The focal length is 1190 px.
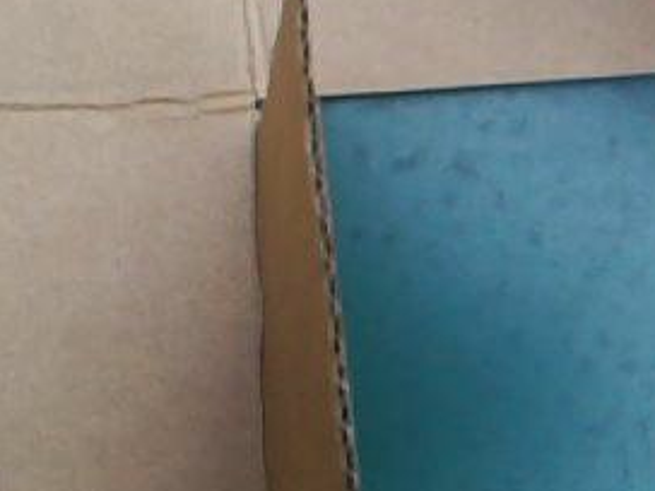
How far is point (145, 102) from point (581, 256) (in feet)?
0.271

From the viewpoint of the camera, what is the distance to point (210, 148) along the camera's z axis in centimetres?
21.3

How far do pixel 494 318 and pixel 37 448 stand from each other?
0.084m

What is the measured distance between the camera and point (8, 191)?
0.706 ft

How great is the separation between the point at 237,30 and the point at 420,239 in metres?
0.050

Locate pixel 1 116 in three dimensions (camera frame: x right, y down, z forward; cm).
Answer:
(-5.9, -2.3, 21.5)

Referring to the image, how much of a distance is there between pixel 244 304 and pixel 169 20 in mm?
53

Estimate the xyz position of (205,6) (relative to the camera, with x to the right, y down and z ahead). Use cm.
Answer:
(-2.2, -4.3, 21.4)

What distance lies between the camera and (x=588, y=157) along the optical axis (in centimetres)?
21.0

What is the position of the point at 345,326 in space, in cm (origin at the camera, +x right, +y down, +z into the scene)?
(0.3, 1.4, 21.2)

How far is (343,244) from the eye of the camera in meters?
0.213

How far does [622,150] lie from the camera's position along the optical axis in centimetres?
21.0

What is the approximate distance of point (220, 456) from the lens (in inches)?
8.38

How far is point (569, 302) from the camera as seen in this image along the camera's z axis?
0.689 feet

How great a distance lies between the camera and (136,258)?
21.4 centimetres

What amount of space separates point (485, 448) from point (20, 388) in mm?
83

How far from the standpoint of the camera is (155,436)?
21.4 centimetres

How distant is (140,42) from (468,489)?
9.9 centimetres
